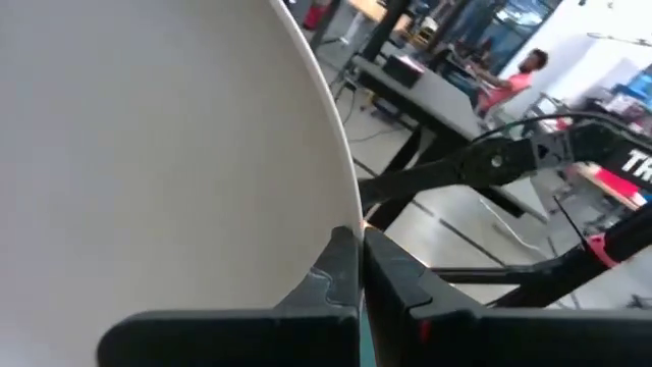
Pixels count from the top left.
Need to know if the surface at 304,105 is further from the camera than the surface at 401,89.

no

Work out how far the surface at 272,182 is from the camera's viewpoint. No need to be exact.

Around 13 cm.

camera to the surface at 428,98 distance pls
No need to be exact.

Approximately 101 cm.

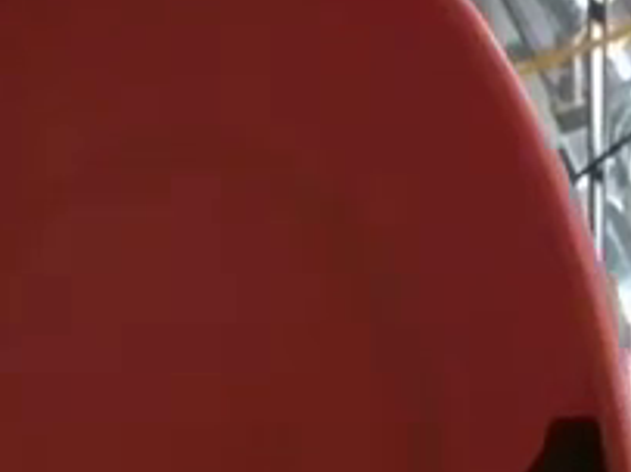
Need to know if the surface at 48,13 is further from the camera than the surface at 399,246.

yes

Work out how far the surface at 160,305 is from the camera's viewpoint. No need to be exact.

Around 16 cm.

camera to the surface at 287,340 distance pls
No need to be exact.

Approximately 15 cm.

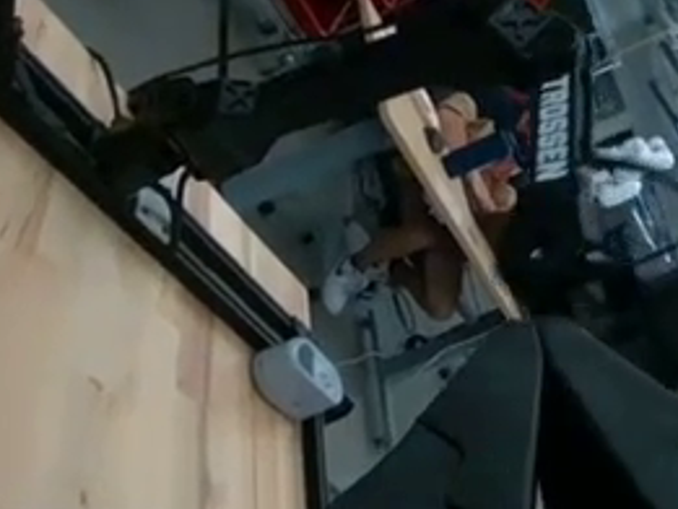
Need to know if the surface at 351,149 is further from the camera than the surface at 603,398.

yes

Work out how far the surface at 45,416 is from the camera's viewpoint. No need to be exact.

Around 62 cm.

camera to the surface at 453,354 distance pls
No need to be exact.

Approximately 360 cm.

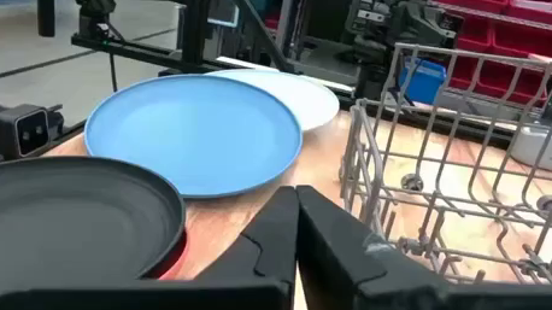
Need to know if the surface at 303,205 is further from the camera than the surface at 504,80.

no

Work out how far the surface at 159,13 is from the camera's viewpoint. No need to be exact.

Around 414 cm.

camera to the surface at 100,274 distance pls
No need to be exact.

Approximately 29 cm.

